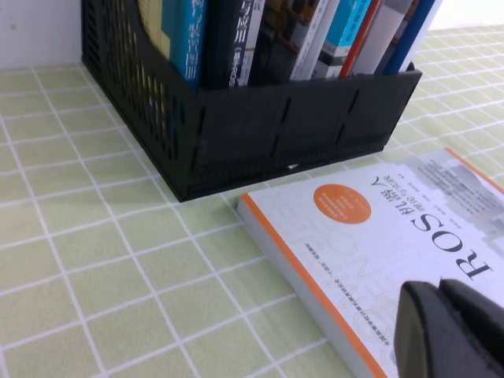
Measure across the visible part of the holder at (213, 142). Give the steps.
True size ≈ 30.6 cm
Edges: (102, 87), (376, 151)
Apparent size = sqrt((376 - 102)^2 + (151 - 87)^2) = 281 px
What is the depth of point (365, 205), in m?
0.427
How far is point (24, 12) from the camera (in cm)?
49.7
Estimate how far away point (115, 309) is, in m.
0.316
